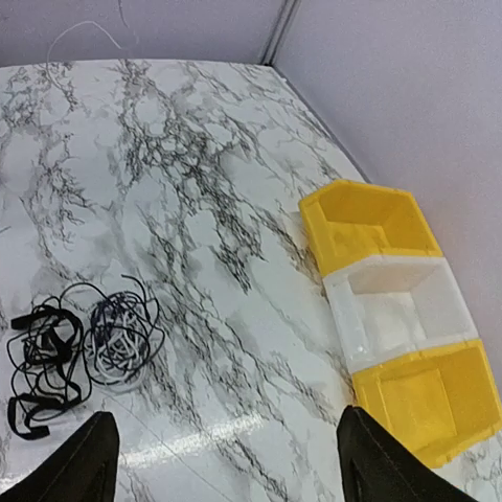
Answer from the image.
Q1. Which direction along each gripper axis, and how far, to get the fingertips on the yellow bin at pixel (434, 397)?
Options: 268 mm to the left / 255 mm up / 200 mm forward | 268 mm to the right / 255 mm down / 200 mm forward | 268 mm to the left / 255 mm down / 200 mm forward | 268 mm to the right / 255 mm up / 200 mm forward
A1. 268 mm to the right / 255 mm down / 200 mm forward

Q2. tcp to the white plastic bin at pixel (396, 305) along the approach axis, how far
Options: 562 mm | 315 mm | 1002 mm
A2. 315 mm

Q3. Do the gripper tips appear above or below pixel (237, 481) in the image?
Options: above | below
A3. above

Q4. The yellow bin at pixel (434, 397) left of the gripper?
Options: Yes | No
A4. No

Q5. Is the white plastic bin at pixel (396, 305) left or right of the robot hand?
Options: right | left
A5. right

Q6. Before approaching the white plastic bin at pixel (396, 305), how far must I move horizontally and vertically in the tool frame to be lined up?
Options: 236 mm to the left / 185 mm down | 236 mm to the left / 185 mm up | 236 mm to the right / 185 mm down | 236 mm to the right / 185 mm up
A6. 236 mm to the right / 185 mm down

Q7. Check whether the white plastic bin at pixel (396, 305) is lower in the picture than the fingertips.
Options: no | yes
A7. no

